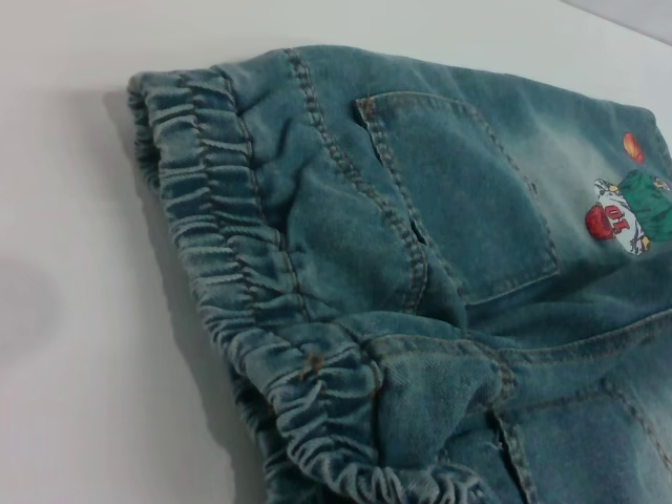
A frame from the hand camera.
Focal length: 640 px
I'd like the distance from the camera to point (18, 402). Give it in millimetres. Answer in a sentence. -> Point (18, 402) has a depth from the camera of 197 mm.
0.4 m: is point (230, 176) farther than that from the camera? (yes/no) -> no
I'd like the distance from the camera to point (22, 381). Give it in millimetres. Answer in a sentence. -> Point (22, 381) appears at a camera distance of 200 mm.
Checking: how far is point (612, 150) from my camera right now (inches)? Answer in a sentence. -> Point (612, 150) sits 19.8 in from the camera.
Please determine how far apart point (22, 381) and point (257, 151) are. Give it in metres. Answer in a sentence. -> Going straight from point (22, 381) to point (257, 151) covers 0.124 m.
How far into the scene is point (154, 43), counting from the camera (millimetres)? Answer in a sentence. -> The z-distance from the camera to point (154, 43) is 287 mm.
